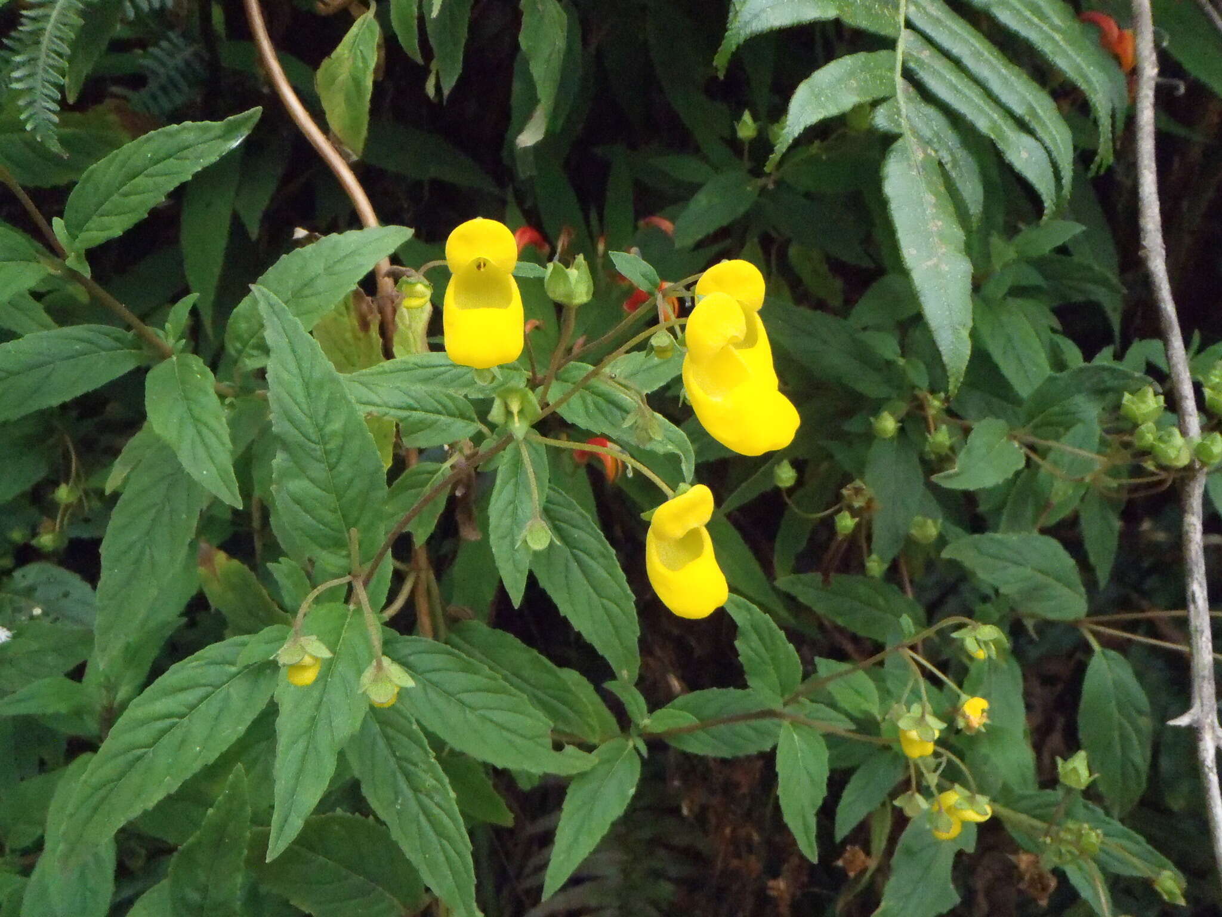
Tip to tip, the green serrated leaf at x=318, y=452 measures about 2 in.
Tip to tip, the yellow petal lip at x=684, y=555 measures about 1 in.
Tip to tip, the thin green stem at x=605, y=451 measures about 1 in.
The estimated depth of the thin green stem at x=605, y=451 from the camera is 9 in.
